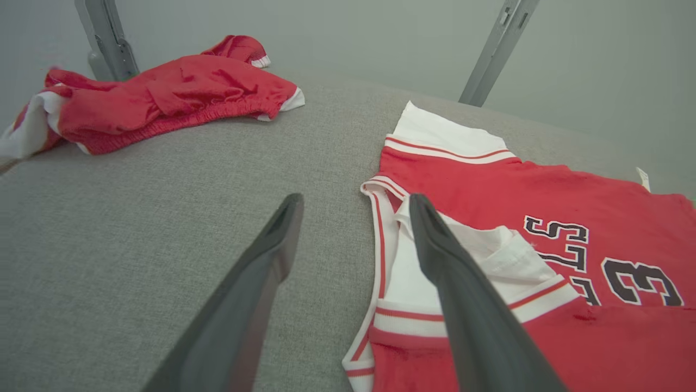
The distance from the camera to the surface at 560,309 is 18.5 centimeters.
Between the jersey at pixel 544,196 and the surface at 162,243, the one more in the foreground is the surface at 162,243.
The surface at 194,199 and the surface at 493,142 differ in depth, and the closer of them is the surface at 194,199.
Of the two, the surface at 316,225 and the surface at 455,328, the farther is the surface at 316,225.
The depth of the surface at 123,293 is 16.2 centimeters.
